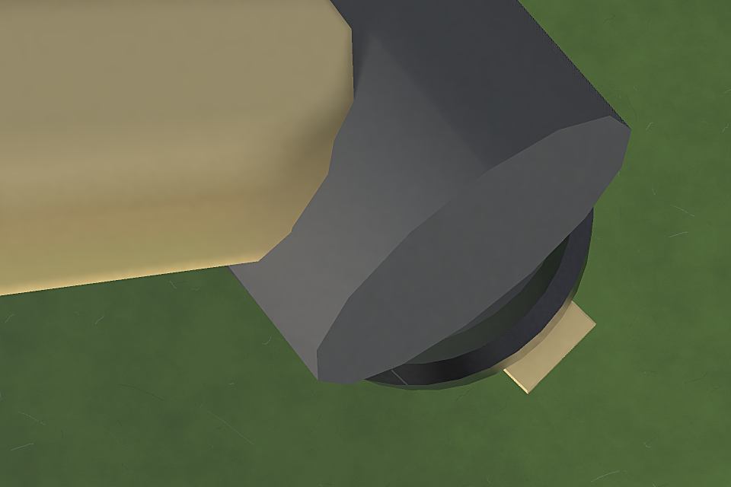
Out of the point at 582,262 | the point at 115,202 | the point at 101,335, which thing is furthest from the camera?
the point at 101,335

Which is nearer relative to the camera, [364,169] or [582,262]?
[364,169]

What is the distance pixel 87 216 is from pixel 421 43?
61 millimetres

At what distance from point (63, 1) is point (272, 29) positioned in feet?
0.113

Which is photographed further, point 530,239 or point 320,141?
point 530,239

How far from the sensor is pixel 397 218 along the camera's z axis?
31.6 cm

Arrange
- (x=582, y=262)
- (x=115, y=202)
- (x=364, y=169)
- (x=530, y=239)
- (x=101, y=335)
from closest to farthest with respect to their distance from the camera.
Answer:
(x=115, y=202) → (x=364, y=169) → (x=530, y=239) → (x=582, y=262) → (x=101, y=335)

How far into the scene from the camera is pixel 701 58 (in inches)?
87.24

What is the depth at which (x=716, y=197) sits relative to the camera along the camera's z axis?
2133 mm

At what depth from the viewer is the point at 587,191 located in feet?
1.170

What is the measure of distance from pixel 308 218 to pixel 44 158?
0.052 metres

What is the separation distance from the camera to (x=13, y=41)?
0.923ft

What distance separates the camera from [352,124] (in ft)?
1.053

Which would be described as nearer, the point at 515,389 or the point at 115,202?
the point at 115,202

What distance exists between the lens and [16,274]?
0.294m

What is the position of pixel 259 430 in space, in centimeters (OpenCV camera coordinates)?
(-9.2, 16.1, 191.5)

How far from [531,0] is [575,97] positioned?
1899 millimetres

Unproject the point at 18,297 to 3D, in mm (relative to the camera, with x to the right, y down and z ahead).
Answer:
(-302, 47, 1936)

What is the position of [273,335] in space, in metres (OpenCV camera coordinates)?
(-0.081, 0.082, 1.965)

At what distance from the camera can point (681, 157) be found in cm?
214.9

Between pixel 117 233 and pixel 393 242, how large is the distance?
0.041 m

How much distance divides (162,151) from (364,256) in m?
0.037

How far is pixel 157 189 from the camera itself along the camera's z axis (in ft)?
0.979
